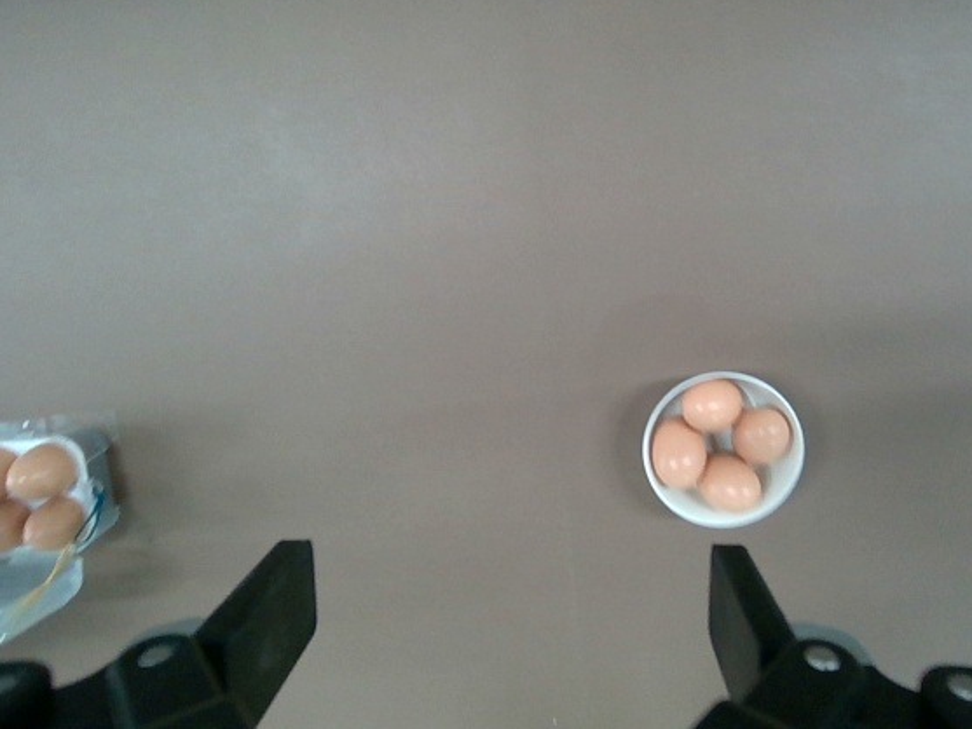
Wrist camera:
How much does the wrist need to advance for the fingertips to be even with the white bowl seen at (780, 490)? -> 330 mm
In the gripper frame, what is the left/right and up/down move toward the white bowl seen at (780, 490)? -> 178 mm right; 113 mm down
